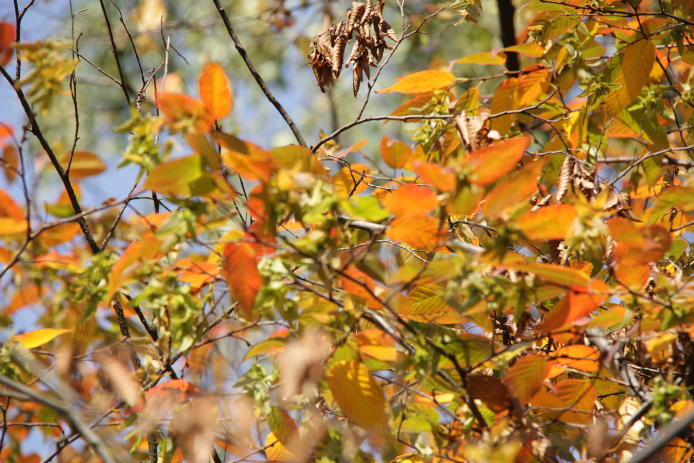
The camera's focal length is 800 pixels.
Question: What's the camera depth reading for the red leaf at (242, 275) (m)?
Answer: The depth is 0.654 meters.

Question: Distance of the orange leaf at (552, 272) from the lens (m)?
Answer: Somewhere near 0.636 meters.

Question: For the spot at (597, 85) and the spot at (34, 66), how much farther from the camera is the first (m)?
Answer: Just about 0.189 meters.

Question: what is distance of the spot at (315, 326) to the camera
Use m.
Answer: Looks like 0.689 meters.

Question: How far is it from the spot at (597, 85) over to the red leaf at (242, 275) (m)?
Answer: 0.481 meters

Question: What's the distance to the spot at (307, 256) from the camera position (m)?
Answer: 0.642 meters, roughly.

